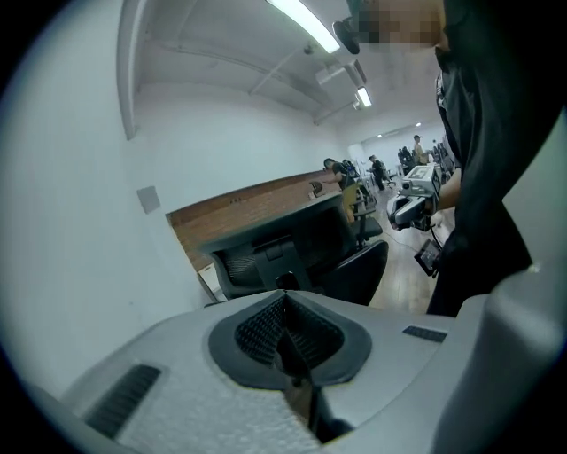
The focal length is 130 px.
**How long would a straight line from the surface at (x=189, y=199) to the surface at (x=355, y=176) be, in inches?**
About 104.1 in

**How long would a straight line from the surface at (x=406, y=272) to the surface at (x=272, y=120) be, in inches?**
About 123.6 in

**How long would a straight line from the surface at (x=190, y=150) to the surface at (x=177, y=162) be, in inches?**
About 8.4 in

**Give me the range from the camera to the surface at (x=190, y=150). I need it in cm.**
About 118.9 cm

